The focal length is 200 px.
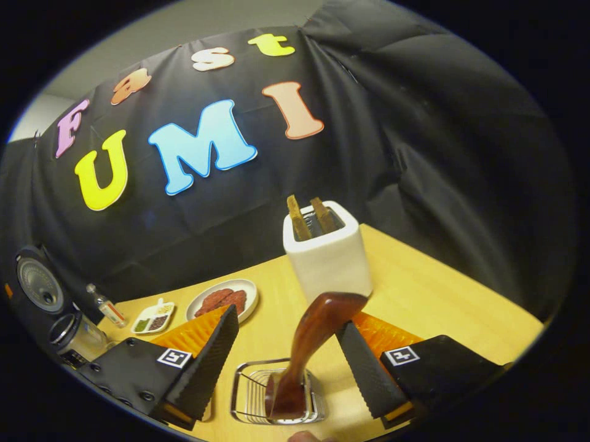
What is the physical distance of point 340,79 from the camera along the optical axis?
611 millimetres

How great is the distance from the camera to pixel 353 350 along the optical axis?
0.286 ft

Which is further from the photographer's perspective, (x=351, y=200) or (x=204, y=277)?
(x=351, y=200)

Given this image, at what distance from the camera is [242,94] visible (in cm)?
60.0

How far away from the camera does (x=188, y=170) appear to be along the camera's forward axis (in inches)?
23.40

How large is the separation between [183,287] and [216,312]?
0.691 m

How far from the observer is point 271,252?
28.14 inches

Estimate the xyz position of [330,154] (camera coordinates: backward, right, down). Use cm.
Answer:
(-72.4, 14.0, -29.6)

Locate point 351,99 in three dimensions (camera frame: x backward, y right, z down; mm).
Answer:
(-632, 234, -559)

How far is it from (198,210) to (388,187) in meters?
0.727

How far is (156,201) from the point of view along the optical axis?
0.575 m

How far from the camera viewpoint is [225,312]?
0.115 m

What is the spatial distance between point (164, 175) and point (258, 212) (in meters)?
0.380

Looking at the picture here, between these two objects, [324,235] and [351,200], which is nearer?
[324,235]

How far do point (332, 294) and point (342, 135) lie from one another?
74.7cm

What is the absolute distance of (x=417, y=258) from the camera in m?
0.379

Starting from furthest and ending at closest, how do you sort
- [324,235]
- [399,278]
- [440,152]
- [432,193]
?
[432,193] > [440,152] > [399,278] > [324,235]

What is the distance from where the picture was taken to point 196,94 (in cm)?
55.0

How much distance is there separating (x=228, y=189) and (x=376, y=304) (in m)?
0.582

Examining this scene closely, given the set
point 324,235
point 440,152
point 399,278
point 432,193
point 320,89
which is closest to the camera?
point 324,235

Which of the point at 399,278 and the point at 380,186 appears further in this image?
the point at 380,186

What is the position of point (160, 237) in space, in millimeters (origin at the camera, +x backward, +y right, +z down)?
(-596, -491, 67)

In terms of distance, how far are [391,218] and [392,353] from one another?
29.83 inches
